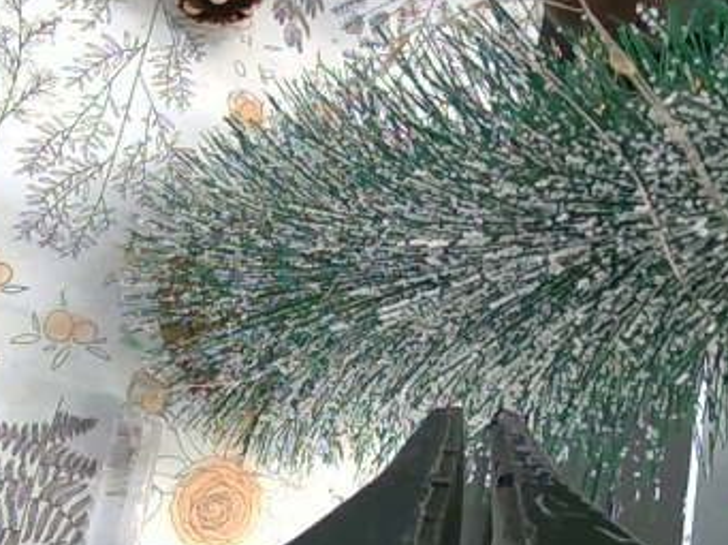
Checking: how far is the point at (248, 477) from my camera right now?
The camera is 371 millimeters from the point at (248, 477).

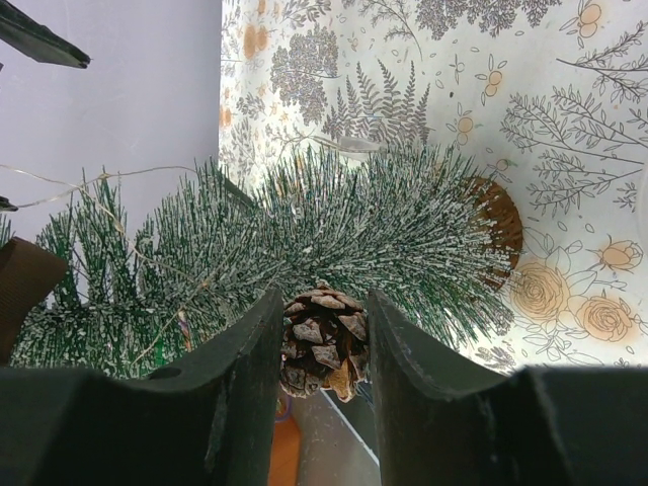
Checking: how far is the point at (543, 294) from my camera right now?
The camera is 259 millimeters from the point at (543, 294).

